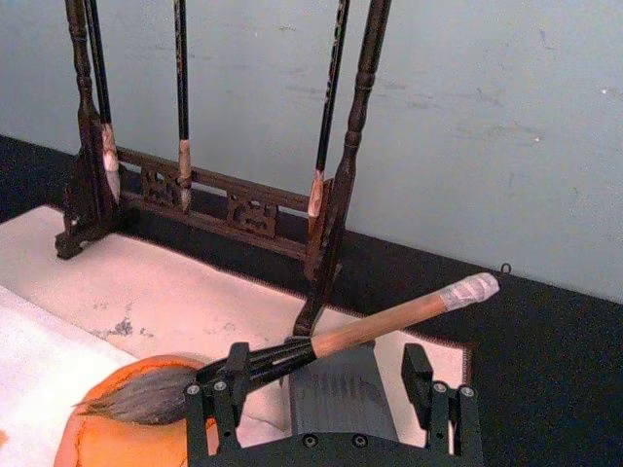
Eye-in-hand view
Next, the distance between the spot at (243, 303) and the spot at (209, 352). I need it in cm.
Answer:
About 6.2 centimeters.
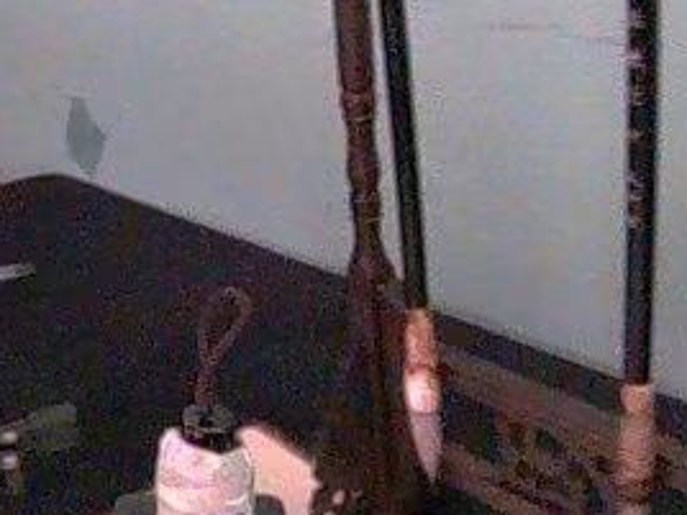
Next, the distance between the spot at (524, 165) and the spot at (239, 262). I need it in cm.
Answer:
About 24.0 centimeters.
